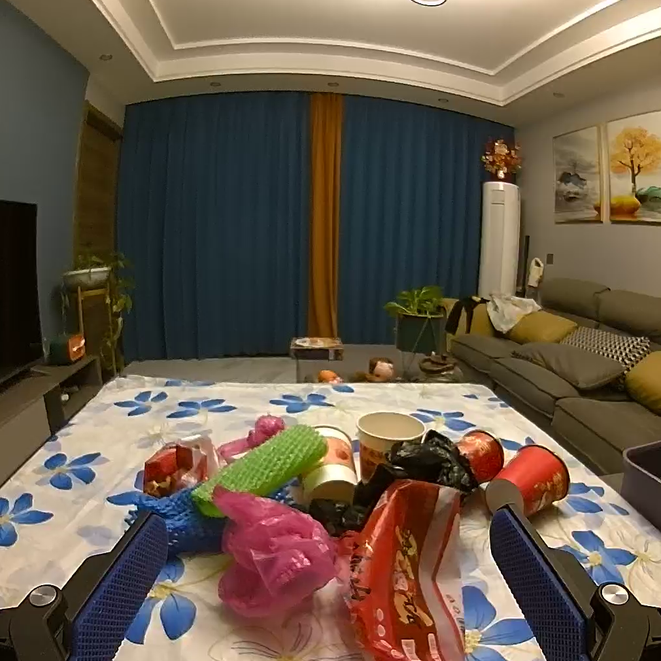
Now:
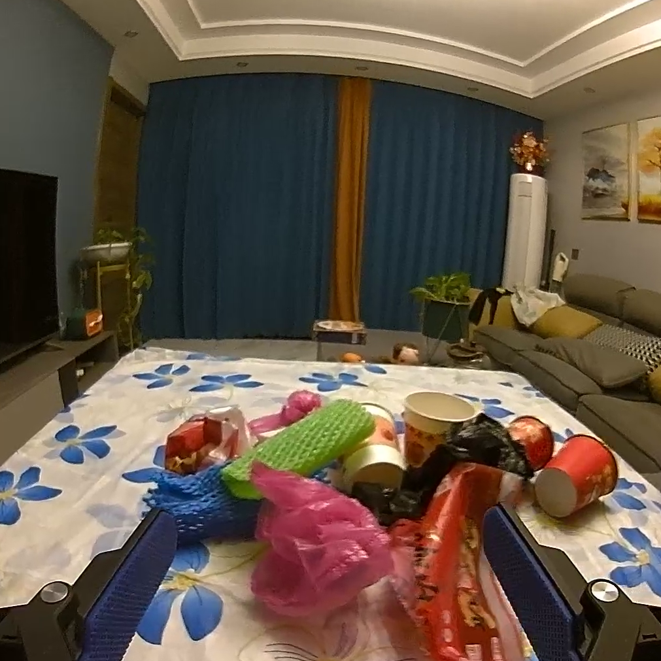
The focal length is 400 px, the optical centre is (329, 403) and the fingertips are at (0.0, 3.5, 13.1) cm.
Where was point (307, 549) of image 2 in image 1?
[261, 558]
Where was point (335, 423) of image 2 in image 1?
[289, 448]
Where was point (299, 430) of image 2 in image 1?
[258, 455]
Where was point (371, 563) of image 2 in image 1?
[316, 570]
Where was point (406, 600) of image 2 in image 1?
[348, 601]
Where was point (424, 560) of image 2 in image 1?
[358, 566]
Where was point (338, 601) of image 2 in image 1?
[289, 603]
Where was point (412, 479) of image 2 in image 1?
[362, 495]
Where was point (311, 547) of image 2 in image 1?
[264, 557]
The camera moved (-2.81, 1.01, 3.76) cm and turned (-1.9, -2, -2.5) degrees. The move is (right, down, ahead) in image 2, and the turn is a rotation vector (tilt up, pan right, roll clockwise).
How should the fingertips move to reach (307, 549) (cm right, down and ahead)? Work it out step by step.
Match in image 1: (261, 558)
Lens distortion: too large to triangulate
Estimated depth ≈ 21.6 cm
Right of the camera ≈ -1.2 cm
Down from the camera ≈ 8.3 cm
Offset = (right, down, depth) − fingertips = (-1.2, 8.3, 21.6) − (0.0, 3.5, 13.1) = (-1.2, 4.8, 8.5) cm
Is that point where the fingertips would close? no
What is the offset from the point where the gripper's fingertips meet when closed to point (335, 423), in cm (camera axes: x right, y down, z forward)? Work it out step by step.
Match in image 1: (289, 448)
Lens distortion: small
With the camera's turn undone = (289, 448) rotated by (1.9, 2, 2.5) degrees = (302, 433)
Shift in x = 302 − 335 = -33 px
Pixels from centre = 302 − 329 = -27 px
Depth = (focal length × move right − pixels from centre × move ahead) ÷ shift = (400 × (-2.81) − (-27) × 3.76) ÷ (-33) = (-1124 − (-101.52)) ÷ (-33) = -1022.48 ÷ (-33) = 31.0 cm
Right of the camera = (x − centre x) × depth ÷ focal length = (335 − 329) × 31.0 ÷ 400 = 0.5 cm
Down from the camera = (y − centre y) × depth ÷ focal length = (423 − 403) × 31.0 ÷ 400 = 1.6 cm
Offset = (right, down, depth) − fingertips = (0.5, 1.6, 31.0) − (0.0, 3.5, 13.1) = (0.5, -1.9, 17.9) cm
Is that point where the fingertips would close? no
